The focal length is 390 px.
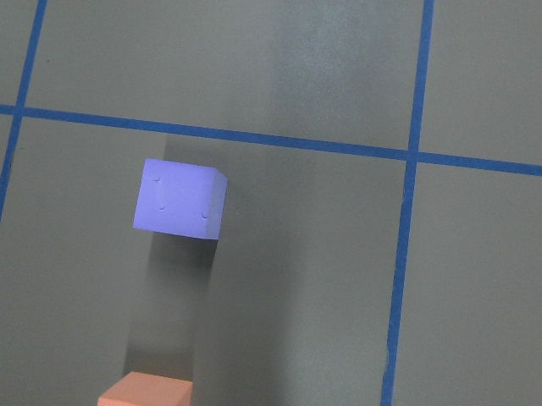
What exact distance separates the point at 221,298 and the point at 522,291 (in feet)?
0.91

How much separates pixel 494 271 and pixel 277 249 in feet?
0.66

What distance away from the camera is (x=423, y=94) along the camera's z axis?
379 mm

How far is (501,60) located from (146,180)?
352 millimetres

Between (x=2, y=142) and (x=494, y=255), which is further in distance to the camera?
(x=2, y=142)

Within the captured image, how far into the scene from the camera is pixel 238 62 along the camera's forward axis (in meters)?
0.40

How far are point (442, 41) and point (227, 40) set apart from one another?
214 millimetres

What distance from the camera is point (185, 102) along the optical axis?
0.39 meters

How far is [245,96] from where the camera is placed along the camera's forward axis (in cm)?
39.1

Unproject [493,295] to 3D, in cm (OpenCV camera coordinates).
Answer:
(20.3, 8.6, 35.7)

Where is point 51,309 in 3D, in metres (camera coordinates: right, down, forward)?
(-0.216, 0.107, 0.382)

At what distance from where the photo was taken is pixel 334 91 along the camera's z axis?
0.39 m

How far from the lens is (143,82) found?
1.309 feet

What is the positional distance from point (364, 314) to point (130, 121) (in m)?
0.30

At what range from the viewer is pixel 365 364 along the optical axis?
0.36 m

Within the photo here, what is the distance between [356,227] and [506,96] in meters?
0.19

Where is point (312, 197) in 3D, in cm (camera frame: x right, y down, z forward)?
(3.9, -0.4, 37.7)

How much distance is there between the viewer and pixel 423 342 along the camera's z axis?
35.7 cm

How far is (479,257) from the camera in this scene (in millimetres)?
361

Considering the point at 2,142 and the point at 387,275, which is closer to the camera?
the point at 387,275
